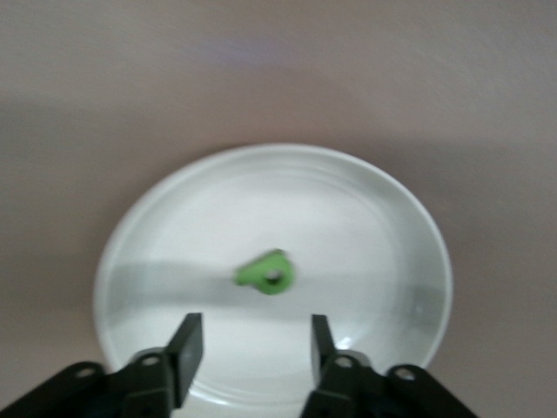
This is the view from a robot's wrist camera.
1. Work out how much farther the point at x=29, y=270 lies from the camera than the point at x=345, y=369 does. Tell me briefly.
The point at x=29, y=270 is farther from the camera than the point at x=345, y=369 by 3.4 inches.
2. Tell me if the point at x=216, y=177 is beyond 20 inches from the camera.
no
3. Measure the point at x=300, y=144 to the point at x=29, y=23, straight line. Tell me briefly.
The estimated distance from the point at x=29, y=23 to the point at x=300, y=144 is 5.6 inches.
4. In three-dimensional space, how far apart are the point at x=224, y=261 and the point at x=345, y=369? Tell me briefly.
Measured point to point, the point at x=224, y=261 and the point at x=345, y=369 are 4.2 inches apart.
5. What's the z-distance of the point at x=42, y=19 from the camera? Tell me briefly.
The point at x=42, y=19 sits 6.2 inches from the camera.
